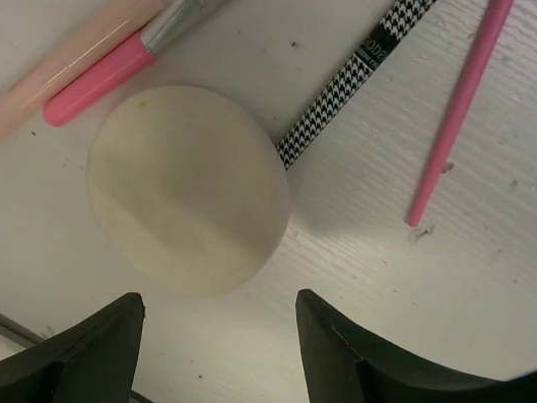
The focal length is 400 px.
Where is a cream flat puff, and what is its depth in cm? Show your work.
Pixel: (189, 188)
Opposite edges: (113, 112), (265, 263)
Apparent span = sqrt((265 - 113)**2 + (263 - 112)**2) = 214 px
Actual span ~ 8.4 cm
Distance from the camera = focal length * actual span / apparent span = 400 * 8.4 / 214 = 15.7 cm
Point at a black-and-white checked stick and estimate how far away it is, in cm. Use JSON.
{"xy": [354, 76], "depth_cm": 13.7}
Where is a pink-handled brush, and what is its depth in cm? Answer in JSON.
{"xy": [110, 76], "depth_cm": 15.3}
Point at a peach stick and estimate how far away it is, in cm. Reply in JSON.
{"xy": [39, 96], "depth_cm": 16.6}
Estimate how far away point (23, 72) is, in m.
0.167
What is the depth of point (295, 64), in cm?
14.1
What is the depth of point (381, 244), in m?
0.165
